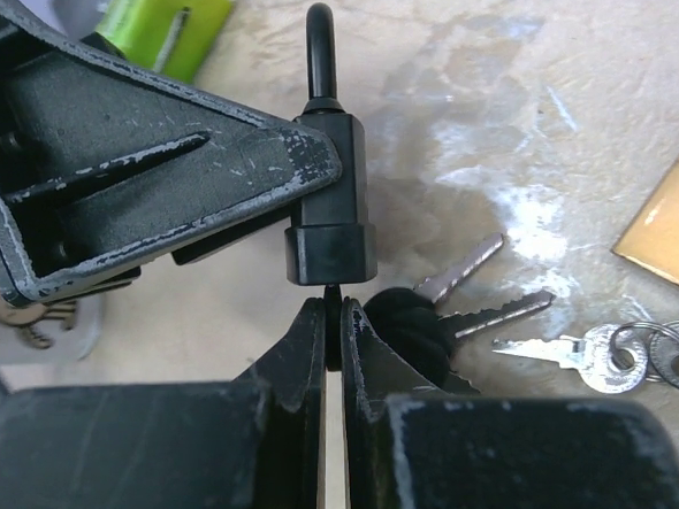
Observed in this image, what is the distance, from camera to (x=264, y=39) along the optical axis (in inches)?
10.57

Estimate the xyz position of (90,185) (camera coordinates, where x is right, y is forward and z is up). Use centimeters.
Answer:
(-6.2, 11.2, 1.7)

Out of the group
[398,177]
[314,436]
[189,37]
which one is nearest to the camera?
[314,436]

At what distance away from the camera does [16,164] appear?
0.11 meters

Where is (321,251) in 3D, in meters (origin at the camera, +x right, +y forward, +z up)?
(-0.005, 0.123, 0.001)

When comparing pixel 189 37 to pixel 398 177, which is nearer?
pixel 398 177

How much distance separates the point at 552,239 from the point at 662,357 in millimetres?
46

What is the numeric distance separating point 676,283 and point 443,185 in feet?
0.28

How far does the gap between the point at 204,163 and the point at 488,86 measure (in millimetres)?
114

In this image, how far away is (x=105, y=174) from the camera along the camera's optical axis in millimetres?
111

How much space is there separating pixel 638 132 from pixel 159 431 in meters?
0.16

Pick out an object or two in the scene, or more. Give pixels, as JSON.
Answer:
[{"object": "key", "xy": [332, 316]}]

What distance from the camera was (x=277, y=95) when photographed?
0.25 meters

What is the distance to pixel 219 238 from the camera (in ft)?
0.59

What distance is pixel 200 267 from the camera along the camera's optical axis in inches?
10.66

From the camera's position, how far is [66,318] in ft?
1.06

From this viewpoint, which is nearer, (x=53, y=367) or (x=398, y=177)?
(x=398, y=177)

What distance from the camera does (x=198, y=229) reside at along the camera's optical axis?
113 millimetres
